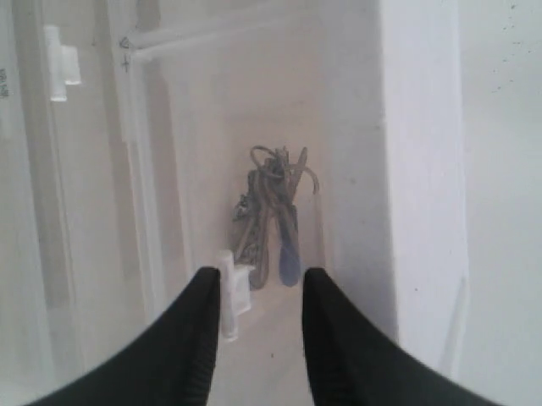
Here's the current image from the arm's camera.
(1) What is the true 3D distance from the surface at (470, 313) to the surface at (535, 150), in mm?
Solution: 199 millimeters
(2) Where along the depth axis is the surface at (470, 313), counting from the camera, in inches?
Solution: 19.4 inches
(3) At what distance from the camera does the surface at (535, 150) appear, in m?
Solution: 0.460 meters
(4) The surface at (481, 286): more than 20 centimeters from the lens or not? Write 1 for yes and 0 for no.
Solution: 1
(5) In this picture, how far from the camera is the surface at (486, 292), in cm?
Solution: 48.4 centimeters
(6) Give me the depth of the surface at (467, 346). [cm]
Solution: 49.4 centimeters
